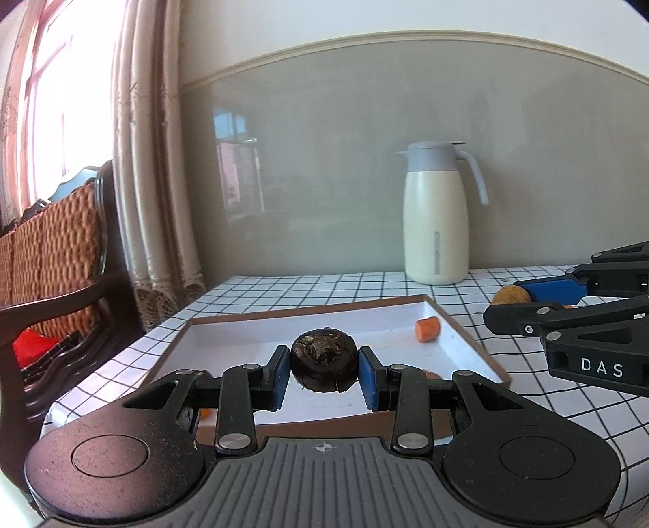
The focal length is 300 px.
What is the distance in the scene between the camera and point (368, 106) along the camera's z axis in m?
0.60

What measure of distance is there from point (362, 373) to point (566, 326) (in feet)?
0.34

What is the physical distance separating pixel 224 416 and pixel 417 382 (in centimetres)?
6.0

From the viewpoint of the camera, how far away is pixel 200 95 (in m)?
0.67

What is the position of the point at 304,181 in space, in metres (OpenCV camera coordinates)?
(-0.047, -0.232, 0.685)

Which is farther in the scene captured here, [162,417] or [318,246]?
[318,246]

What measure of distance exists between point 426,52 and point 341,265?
56.0cm

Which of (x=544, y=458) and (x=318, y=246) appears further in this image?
(x=318, y=246)

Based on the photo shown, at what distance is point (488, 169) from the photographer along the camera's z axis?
0.58 metres

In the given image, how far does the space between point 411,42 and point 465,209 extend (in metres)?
0.42

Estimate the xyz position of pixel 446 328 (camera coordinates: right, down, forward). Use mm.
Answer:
(144, 57, 339)

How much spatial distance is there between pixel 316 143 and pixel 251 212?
0.23 m

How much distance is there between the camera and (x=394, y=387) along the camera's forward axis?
10.1cm

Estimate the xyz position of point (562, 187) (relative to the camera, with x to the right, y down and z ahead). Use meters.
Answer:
(0.572, -0.226, 0.538)

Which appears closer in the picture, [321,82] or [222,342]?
[222,342]

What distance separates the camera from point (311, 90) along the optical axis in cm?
61.5

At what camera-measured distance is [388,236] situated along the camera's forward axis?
67.8 centimetres

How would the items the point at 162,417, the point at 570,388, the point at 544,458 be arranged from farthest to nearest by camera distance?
1. the point at 570,388
2. the point at 162,417
3. the point at 544,458

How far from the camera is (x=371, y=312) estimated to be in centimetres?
40.8

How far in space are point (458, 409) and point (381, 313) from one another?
0.33 metres

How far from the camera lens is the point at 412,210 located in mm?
554

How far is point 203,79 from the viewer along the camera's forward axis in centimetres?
65.5

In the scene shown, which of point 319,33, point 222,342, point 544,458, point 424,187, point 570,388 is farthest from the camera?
point 319,33
